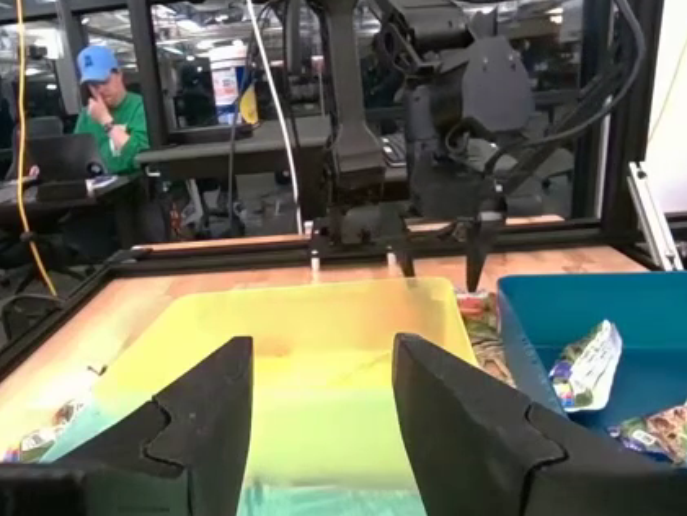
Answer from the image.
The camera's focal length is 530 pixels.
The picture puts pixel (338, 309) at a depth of 49.1 centimetres.
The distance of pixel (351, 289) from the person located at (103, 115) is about 200.7 centimetres.
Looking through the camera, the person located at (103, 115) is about 210.4 centimetres away.
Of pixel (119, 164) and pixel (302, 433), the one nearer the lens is pixel (302, 433).
